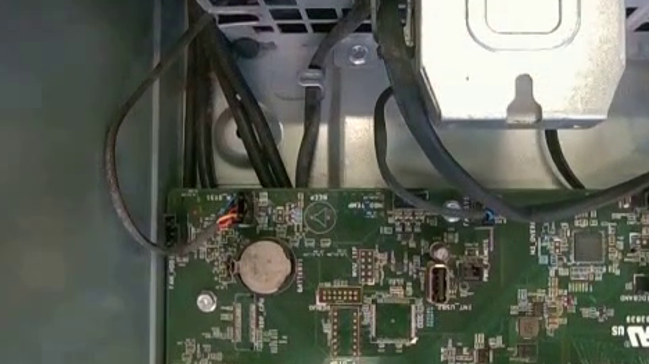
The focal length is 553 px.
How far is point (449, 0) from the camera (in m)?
0.130
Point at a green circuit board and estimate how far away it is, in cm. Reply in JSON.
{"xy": [388, 304], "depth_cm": 21.1}
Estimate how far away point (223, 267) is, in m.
0.213
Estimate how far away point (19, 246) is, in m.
0.133
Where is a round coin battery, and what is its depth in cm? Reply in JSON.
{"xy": [265, 265], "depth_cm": 20.6}
